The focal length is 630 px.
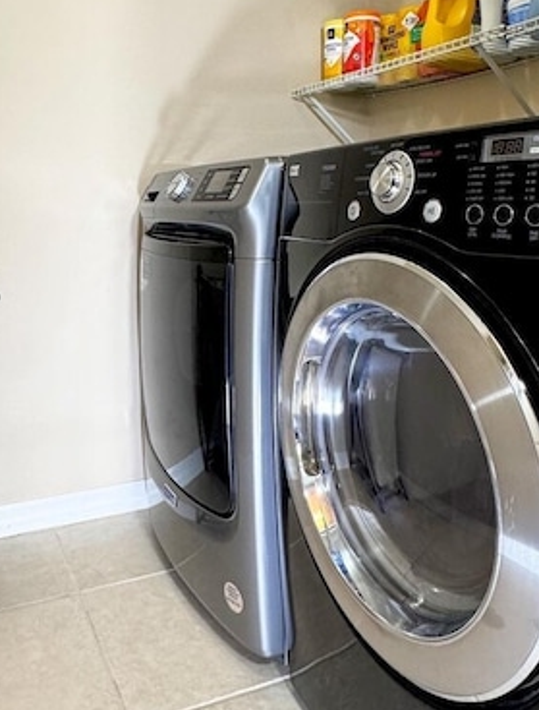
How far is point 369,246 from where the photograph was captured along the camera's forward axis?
88cm

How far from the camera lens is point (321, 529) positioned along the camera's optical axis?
1089mm

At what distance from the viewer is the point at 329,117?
195cm

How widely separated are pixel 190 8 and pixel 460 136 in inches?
49.5

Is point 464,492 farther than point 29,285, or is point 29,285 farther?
point 29,285

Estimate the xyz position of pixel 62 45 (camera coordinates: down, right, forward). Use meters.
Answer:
(-0.84, -0.56, 1.51)

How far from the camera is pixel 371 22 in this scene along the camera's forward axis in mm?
1719

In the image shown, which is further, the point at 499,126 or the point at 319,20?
the point at 319,20

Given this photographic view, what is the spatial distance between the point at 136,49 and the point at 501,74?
962mm

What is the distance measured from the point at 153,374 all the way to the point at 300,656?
65 cm

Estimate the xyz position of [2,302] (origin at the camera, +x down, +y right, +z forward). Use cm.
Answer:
(-15, -71, 162)

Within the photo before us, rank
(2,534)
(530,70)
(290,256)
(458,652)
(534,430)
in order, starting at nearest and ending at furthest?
(534,430) → (458,652) → (290,256) → (530,70) → (2,534)

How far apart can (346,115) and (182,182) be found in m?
0.83

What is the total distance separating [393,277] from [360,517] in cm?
43

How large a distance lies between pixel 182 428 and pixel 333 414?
18.2 inches

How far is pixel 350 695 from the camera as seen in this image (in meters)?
1.11

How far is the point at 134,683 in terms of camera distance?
1.34 m

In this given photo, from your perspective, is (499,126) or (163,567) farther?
(163,567)

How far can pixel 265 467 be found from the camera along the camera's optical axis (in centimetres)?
119

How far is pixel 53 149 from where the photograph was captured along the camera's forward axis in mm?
1579

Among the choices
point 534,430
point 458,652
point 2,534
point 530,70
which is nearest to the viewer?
point 534,430

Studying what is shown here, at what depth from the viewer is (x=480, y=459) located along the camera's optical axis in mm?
838

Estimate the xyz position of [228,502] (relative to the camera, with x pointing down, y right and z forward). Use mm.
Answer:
(254, -85, 1284)
